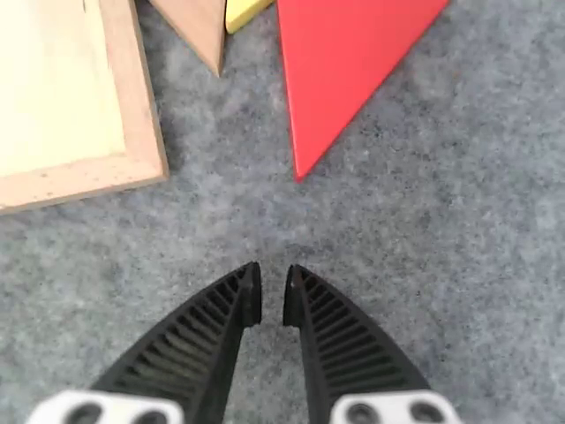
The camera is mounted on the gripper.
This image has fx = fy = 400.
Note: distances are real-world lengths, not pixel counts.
Query: How much distance lies between point x=524, y=215 and point x=184, y=177, point to point?
Result: approximately 123 millimeters
Query: how far is point x=295, y=63 from point x=460, y=261 in real life
Result: approximately 90 millimeters
Query: Where along the depth axis is point x=524, y=215, counting from the camera?
Result: approximately 145 millimeters
Query: Point x=464, y=404 to point x=198, y=361, how far?
Result: approximately 101 millimeters
Query: What's the camera depth reading for point x=387, y=94?
Result: approximately 145 millimeters
Query: Compared with point x=198, y=361, is point x=464, y=404 farther from the camera? Write 1 for yes and 0 for no.
Result: 1
Query: Work out how far point x=295, y=63 is from the camera's viewpoint.
Result: approximately 134 millimeters
Query: Would you say point x=460, y=261 sits under 100 millimeters away from the camera? Write 1 for yes and 0 for no.
Result: 0
